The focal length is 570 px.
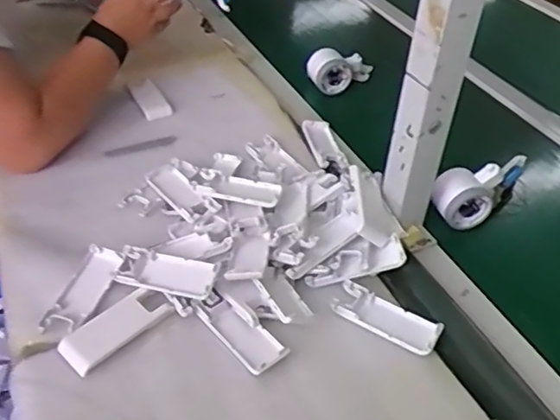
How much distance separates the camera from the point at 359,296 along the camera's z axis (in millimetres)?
571

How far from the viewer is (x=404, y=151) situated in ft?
1.968

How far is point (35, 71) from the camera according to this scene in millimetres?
694

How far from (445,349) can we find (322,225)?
0.569ft

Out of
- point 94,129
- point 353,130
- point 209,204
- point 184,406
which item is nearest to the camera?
point 184,406

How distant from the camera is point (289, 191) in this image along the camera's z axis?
645 mm

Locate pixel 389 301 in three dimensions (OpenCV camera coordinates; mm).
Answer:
(112, 93, 579)

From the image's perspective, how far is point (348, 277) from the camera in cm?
58.5

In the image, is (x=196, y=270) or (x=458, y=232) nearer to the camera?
(x=196, y=270)

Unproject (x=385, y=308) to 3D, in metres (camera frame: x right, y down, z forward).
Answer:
(0.106, 0.098, 0.566)

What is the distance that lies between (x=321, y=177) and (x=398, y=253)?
0.446 ft

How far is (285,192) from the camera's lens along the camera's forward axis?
64.2 centimetres

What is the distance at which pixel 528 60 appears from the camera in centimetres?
202.5

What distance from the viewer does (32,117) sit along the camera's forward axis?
73.0 centimetres

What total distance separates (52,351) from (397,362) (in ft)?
1.021

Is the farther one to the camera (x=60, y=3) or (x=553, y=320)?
(x=60, y=3)

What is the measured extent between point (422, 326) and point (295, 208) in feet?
0.610

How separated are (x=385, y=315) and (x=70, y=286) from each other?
30.7cm

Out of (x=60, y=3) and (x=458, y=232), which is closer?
(x=458, y=232)

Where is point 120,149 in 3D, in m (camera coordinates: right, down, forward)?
(-0.205, -0.077, 0.729)

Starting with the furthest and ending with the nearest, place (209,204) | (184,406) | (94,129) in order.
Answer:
(94,129), (209,204), (184,406)

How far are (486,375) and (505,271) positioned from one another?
0.798ft

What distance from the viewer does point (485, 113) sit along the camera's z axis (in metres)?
0.718
